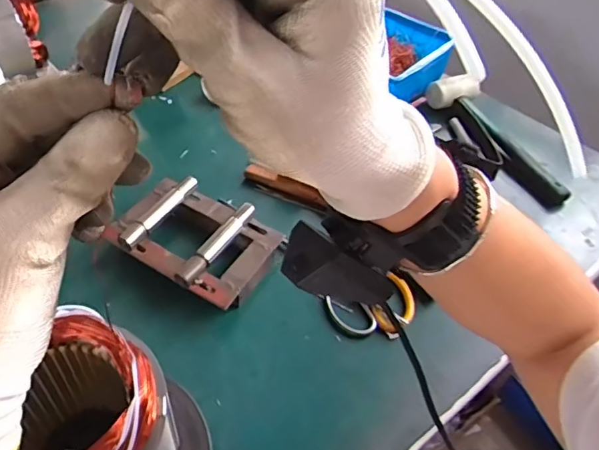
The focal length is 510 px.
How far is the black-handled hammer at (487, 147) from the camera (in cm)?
79.6
